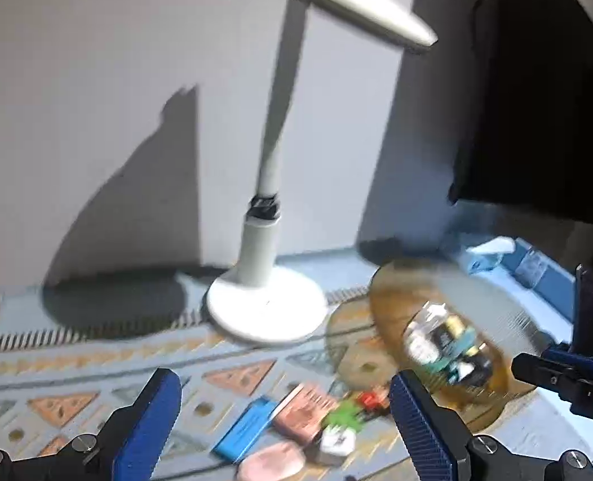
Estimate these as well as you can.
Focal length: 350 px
(1) is the spot at x=128, y=145 closer than 27 in to the camera
True or false?
Solution: True
(2) Please report the distance between the lens and the spot at x=9, y=275.
Solution: Approx. 14.2 in
(3) Determine whether the spot at x=468, y=180 or the spot at x=416, y=168 is closer to the camera.
Solution: The spot at x=468, y=180
(4) what is distance between the spot at x=416, y=168 and the spot at x=153, y=154
Solution: Approx. 17.0 in
(5) distance from camera to the spot at x=145, y=112?
Solution: Approx. 14.5 in
(6) So how far away from us is the spot at x=153, y=154 in this picture?
Solution: Approx. 15.6 in
(7) Depth estimate for the spot at x=213, y=368, please.
Solution: Approx. 13.6 in
